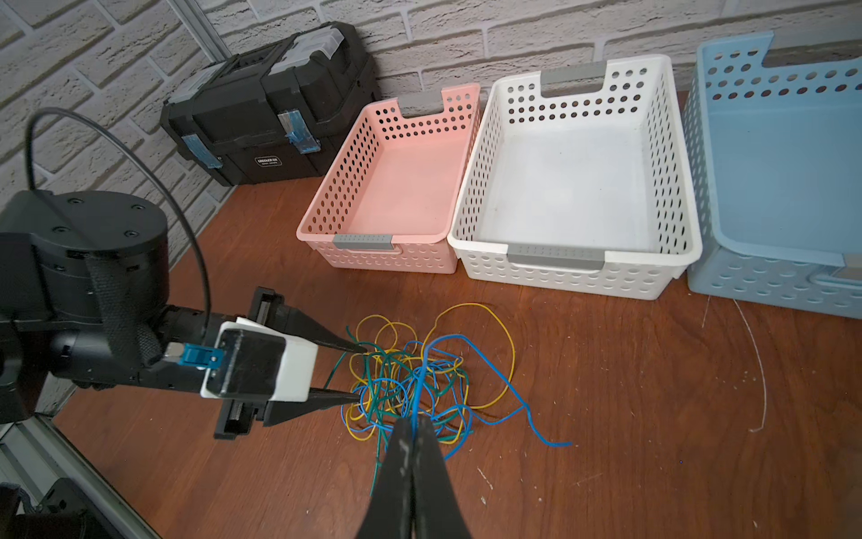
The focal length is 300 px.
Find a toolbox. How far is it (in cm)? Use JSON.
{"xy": [261, 115], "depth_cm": 51.2}
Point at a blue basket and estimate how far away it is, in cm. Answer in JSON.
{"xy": [770, 122], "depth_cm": 36.7}
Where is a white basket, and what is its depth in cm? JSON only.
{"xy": [576, 214], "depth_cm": 37.8}
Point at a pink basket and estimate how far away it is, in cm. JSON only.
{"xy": [378, 216], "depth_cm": 48.2}
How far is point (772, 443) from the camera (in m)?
0.229
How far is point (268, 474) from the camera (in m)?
0.323
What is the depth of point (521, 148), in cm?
46.8
